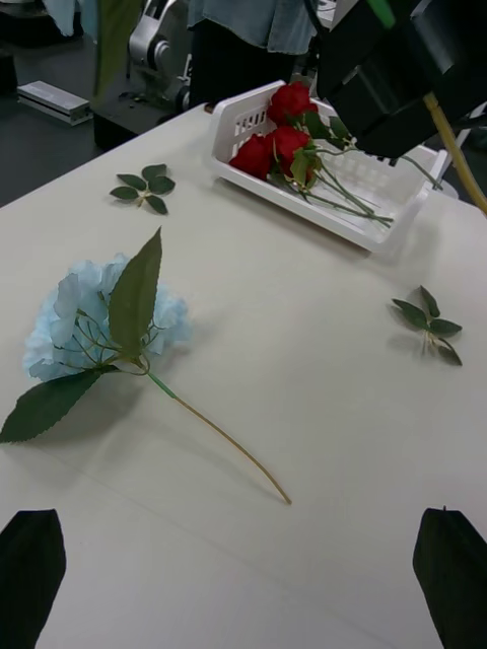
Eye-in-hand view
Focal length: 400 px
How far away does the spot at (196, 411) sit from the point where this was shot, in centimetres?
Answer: 40.1 cm, roughly.
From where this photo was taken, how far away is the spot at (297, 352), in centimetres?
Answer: Its depth is about 48.2 cm.
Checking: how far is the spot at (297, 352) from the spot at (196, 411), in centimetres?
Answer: Straight line: 15.0 cm.
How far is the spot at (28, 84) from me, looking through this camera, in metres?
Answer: It's roughly 2.462 m from the lens.
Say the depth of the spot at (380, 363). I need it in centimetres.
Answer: 49.9 cm.
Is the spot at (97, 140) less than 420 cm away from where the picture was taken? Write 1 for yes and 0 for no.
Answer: 1
